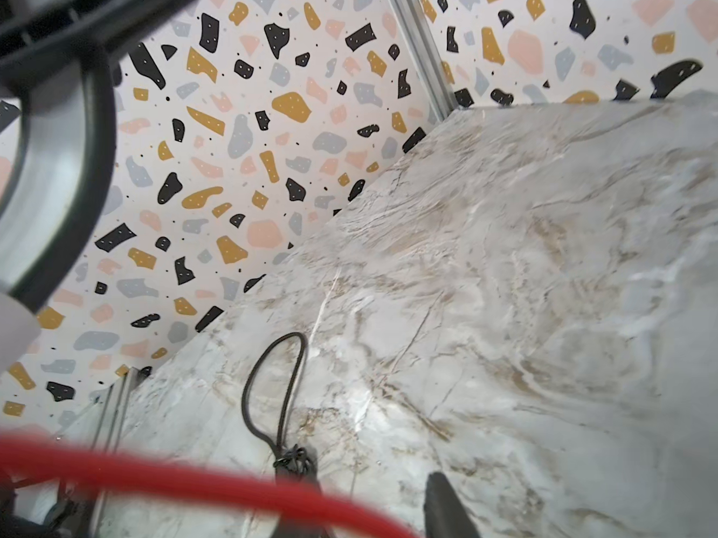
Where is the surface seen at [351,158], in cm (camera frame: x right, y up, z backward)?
(-1.3, 19.2, -68.7)

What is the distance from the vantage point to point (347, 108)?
65.9 cm

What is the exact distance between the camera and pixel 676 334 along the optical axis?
0.21m

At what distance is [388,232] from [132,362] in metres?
0.50

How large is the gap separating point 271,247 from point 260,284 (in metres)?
0.10

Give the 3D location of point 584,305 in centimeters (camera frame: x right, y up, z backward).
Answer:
(16.1, -2.5, -25.3)

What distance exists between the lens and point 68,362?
60.7 cm

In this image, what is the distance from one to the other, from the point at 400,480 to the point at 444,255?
214 millimetres

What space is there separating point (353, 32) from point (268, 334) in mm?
489

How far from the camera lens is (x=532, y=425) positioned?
21.5 cm

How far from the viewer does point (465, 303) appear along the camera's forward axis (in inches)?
12.45

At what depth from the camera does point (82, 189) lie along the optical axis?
0.395 feet

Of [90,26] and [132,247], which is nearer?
[90,26]

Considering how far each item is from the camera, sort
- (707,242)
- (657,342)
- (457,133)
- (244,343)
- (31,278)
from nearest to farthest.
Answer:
(31,278) < (657,342) < (707,242) < (244,343) < (457,133)

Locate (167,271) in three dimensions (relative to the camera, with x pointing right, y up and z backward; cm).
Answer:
(-32.1, -0.5, -62.5)

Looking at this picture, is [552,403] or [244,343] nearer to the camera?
[552,403]

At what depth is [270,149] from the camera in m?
0.63

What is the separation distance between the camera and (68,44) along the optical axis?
0.11 m

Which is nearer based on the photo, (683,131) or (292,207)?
(683,131)

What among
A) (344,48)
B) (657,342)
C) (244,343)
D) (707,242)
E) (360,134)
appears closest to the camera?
(657,342)

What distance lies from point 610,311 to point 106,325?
69.8cm

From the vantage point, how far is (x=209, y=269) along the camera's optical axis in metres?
0.65

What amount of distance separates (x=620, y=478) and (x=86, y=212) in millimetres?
254
